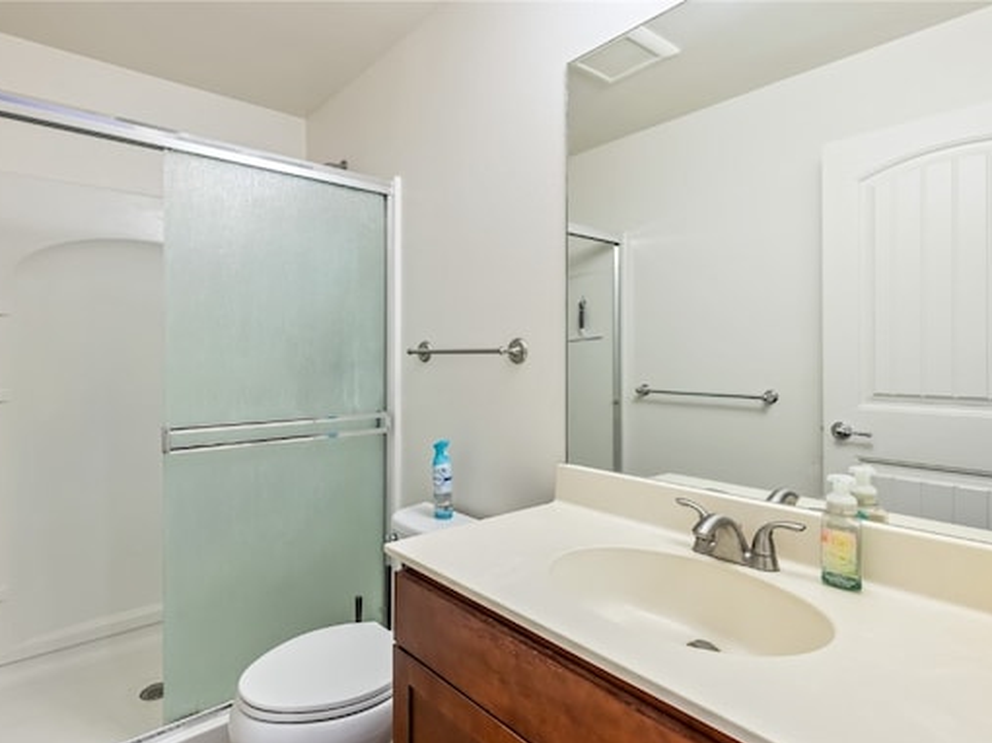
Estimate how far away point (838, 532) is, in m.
0.861
